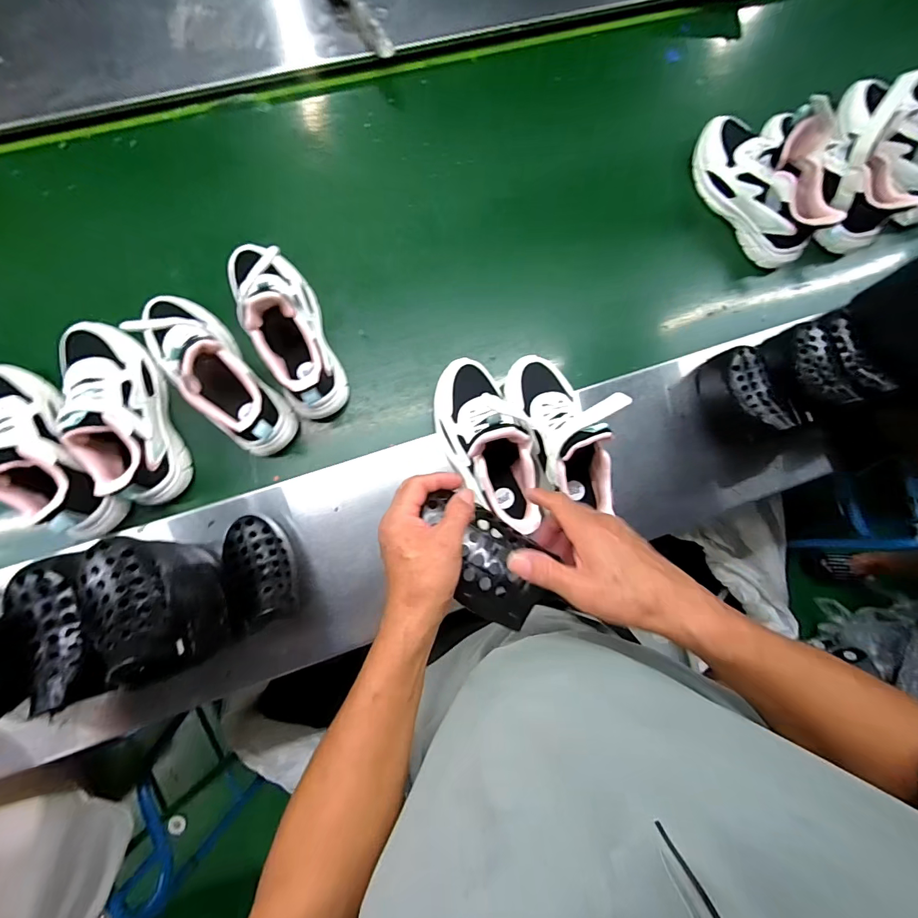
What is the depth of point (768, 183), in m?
0.592
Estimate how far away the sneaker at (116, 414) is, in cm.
53.0
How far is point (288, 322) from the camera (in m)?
0.504
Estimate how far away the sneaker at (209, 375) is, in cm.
53.0
